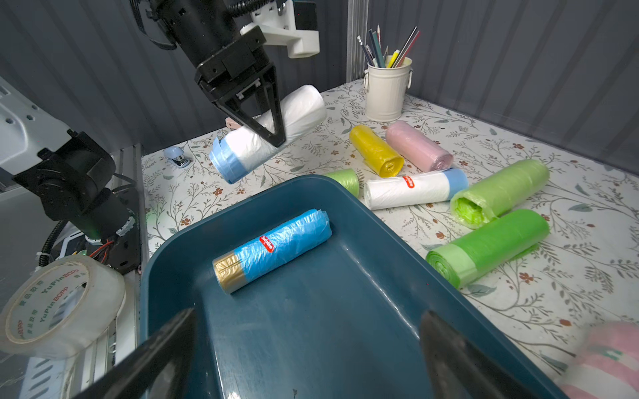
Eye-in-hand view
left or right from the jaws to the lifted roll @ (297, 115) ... left
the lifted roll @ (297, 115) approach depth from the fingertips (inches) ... 8.2
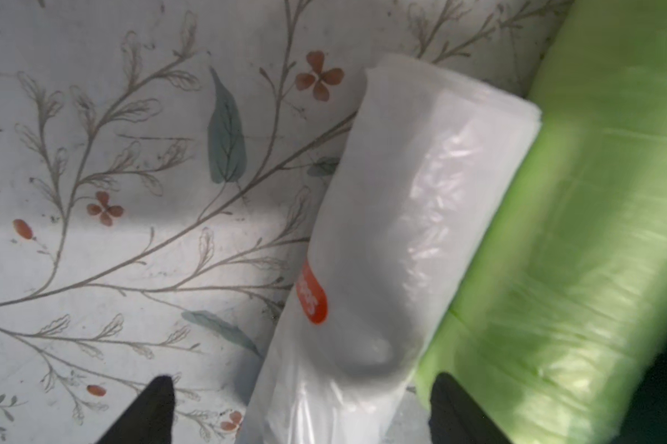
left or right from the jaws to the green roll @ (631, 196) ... right
